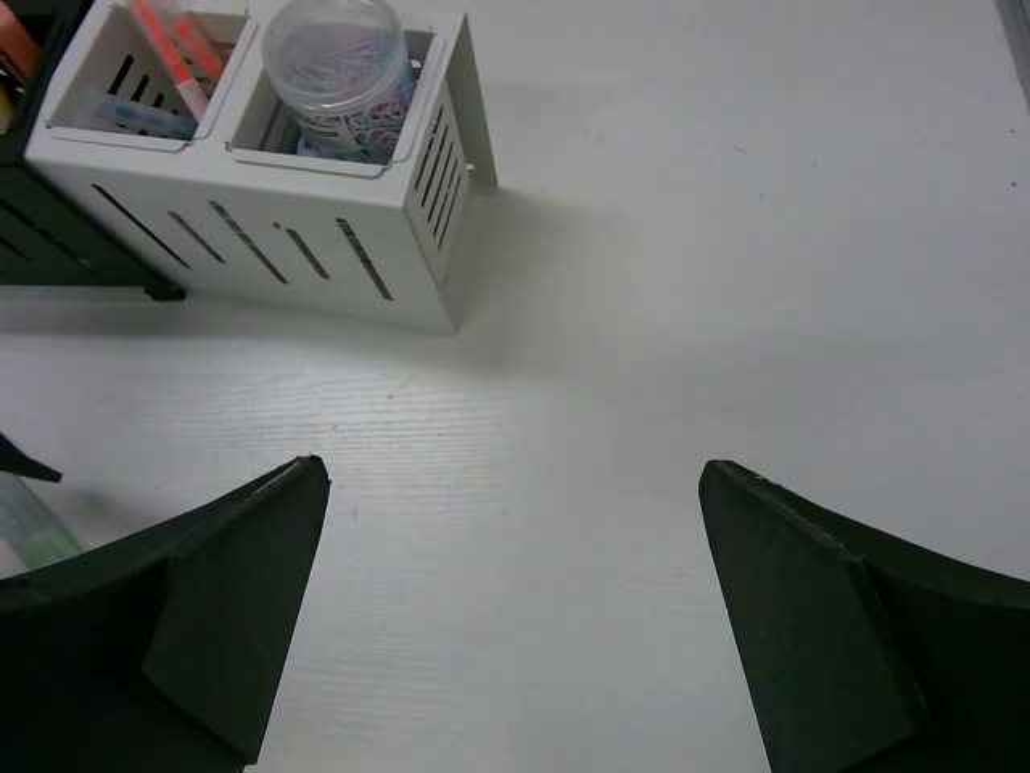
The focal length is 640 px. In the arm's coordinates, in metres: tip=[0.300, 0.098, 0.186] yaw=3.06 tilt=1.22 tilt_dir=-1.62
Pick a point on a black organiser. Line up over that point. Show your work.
Black organiser: at (52, 245)
Going straight down, the gripper lands at: (548, 555)
Gap right in the image ≈ -0.261 m
Gap up in the image ≈ 0.156 m
Image right, in the arm's axes = (cos(yaw), sin(yaw)) = (cos(3.06), sin(3.06)) = (-0.997, 0.082)
Image up, in the arm's axes = (-sin(yaw), cos(yaw)) = (-0.082, -0.997)
Move = gap right × image right + gap up × image up = -0.261 × (-0.997, 0.082) + 0.156 × (-0.082, -0.997) = (0.247, -0.177) m
New position = tip + move = (0.300, 0.098) + (0.247, -0.177) = (0.547, -0.079) m
Length of the move = √(0.247² + (-0.177)²) = 0.304 m
Lined up before moving (within 0.02 m)? 0.304 ≥ 0.02, so no
